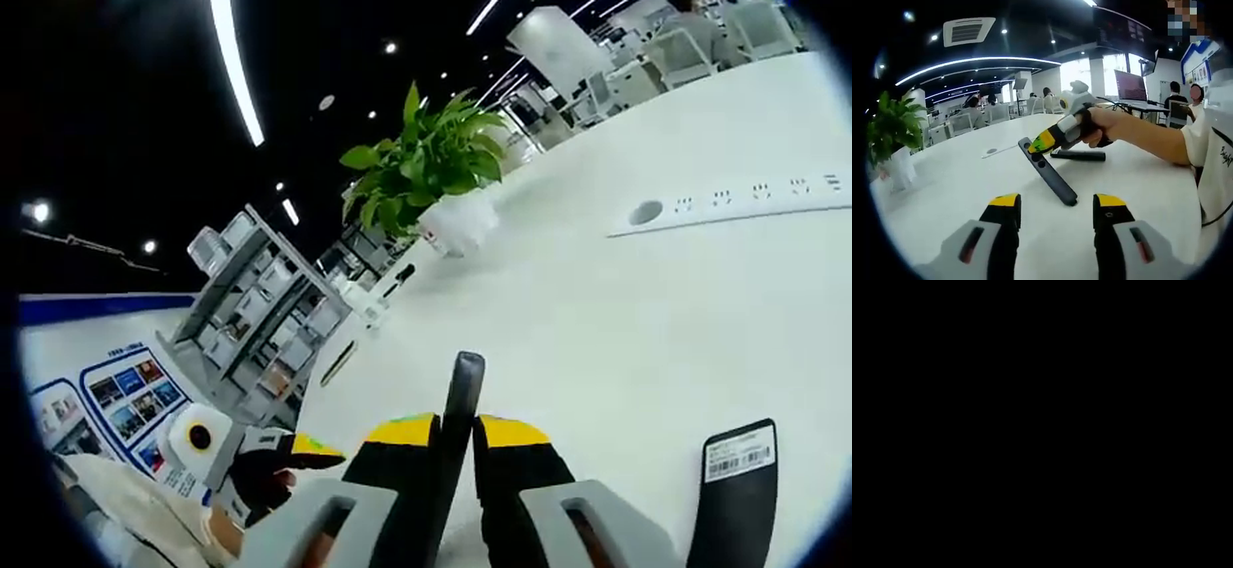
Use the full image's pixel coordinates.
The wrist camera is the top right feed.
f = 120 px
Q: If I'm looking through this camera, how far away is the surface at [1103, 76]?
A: Around 4.058 meters.
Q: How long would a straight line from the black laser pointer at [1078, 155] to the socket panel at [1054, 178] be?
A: It comes to 0.136 meters.
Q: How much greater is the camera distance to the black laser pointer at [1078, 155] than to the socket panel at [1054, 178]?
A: Looks like 0.119 meters.
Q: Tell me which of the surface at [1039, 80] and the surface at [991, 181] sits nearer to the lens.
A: the surface at [991, 181]
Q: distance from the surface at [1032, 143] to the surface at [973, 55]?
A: Estimated: 4.483 meters.
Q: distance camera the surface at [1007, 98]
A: Maybe 5.845 meters.
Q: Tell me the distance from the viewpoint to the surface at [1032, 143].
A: Approximately 0.212 meters.
